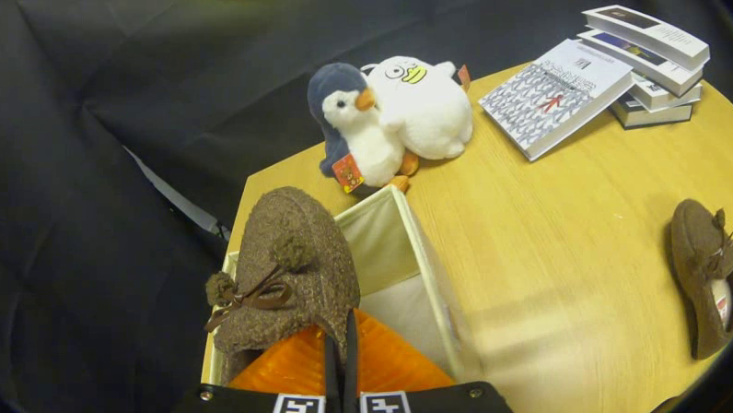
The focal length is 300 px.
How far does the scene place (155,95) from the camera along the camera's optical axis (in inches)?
23.69

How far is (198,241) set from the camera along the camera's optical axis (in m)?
0.824

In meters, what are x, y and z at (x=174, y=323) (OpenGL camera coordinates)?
(-0.493, -0.360, -0.621)

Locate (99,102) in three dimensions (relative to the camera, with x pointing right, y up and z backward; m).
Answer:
(-0.751, 0.334, -0.555)

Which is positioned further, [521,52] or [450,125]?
[521,52]

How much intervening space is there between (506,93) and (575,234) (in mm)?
303

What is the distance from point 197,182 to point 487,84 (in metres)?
0.860

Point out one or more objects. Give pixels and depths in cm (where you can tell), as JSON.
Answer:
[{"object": "open storage box", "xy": [429, 285]}, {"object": "worktop", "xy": [572, 258], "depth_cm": 28.8}]

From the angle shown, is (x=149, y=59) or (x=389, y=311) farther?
(x=149, y=59)

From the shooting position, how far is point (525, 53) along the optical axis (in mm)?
625

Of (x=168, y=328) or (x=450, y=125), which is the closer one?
(x=450, y=125)

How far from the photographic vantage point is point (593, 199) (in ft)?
1.019

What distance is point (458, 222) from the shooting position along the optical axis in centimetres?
39.3

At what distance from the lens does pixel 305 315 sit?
4.88 inches

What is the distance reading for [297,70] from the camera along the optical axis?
0.638 m

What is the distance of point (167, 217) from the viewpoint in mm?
740

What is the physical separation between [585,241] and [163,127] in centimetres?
95.6

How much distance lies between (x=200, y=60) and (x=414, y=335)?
0.774 meters
